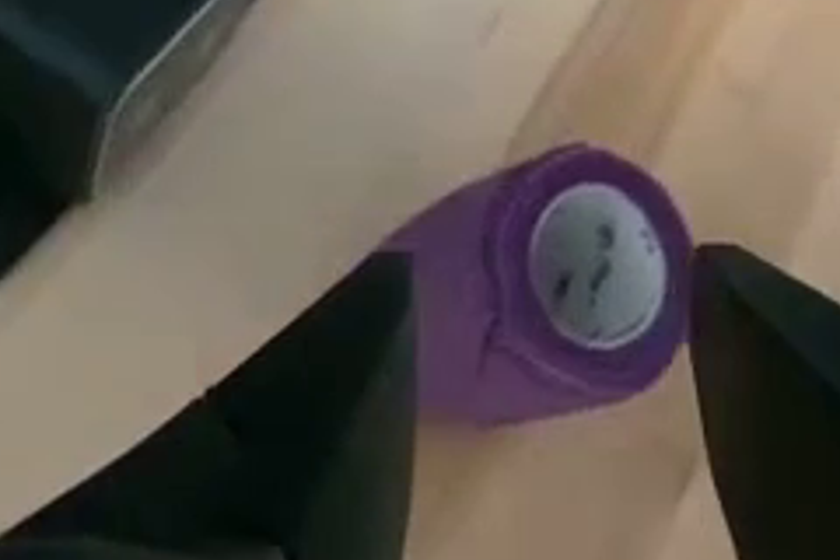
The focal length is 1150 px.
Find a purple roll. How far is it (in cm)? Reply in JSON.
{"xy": [547, 285], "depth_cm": 19.4}
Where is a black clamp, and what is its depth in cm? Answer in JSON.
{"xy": [113, 22], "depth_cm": 17.3}
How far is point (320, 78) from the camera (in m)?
0.25
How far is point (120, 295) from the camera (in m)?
0.21
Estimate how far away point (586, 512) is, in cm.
23.9
